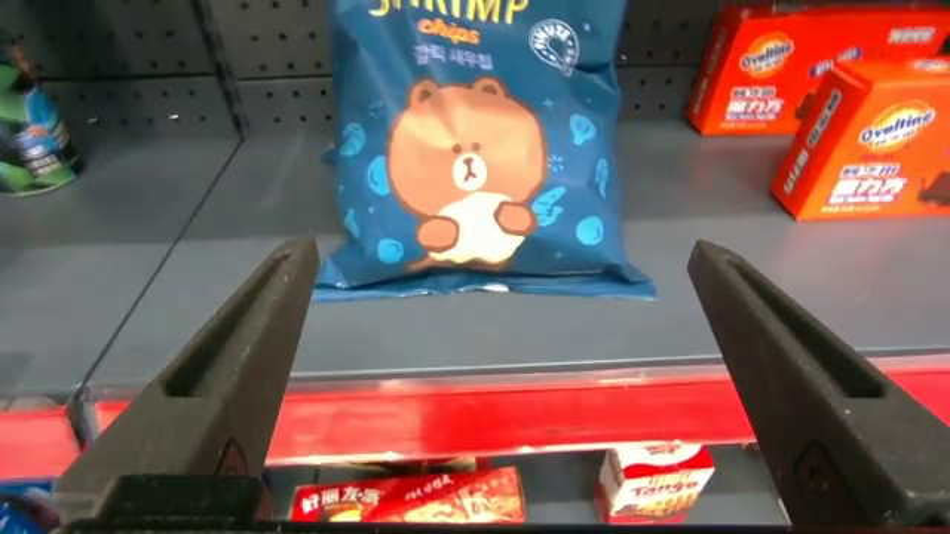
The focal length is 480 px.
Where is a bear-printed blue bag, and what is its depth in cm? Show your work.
Position in the image: (477, 79)
Edge pixels: (337, 150), (612, 150)
Size in pixels = 612 − 337 = 275 px
Actual size ≈ 15.5 cm
Distance = focal length × actual size / size in pixels = 480 × 15.5 / 275 = 27.1 cm
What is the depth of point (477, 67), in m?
0.254
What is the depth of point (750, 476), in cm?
60.4
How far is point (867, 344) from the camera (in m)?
0.261
